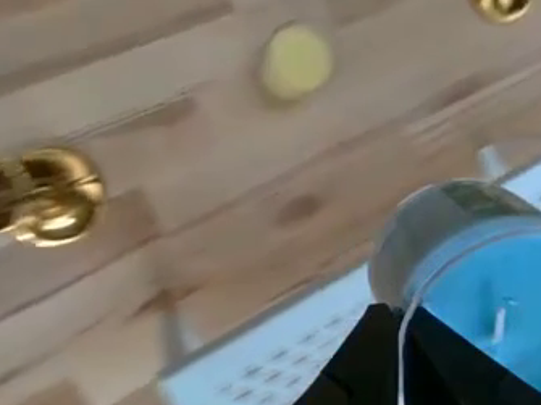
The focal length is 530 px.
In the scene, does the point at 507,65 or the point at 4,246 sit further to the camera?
the point at 507,65

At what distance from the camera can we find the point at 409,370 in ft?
0.28

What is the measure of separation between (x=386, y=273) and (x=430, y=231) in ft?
0.04

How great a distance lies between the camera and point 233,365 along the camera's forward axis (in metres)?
0.25

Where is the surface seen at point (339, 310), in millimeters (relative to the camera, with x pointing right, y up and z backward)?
(36, -56, -266)

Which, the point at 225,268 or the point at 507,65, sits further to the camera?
the point at 507,65

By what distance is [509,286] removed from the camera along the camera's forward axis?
10.4cm

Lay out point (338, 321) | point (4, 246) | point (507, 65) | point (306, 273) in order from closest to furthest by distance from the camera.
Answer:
1. point (338, 321)
2. point (4, 246)
3. point (306, 273)
4. point (507, 65)

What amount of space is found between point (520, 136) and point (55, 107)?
1.272 feet

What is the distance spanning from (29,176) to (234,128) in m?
0.14

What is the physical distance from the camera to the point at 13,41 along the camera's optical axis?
38.4 centimetres

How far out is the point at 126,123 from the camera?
0.40 metres

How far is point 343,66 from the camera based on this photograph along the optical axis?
43.3 cm

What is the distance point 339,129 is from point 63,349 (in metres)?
0.26

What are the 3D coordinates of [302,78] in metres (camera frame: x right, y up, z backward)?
(0.025, 0.089, -0.383)

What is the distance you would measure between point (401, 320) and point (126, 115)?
0.34m

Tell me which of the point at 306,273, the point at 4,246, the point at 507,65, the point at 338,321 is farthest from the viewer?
the point at 507,65

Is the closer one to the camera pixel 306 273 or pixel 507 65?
pixel 306 273

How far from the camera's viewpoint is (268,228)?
418 millimetres

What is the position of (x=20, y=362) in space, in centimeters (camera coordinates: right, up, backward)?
(-16.9, -11.0, -38.0)

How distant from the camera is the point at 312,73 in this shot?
0.39 m

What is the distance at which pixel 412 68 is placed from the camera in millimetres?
446

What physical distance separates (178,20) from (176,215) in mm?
143
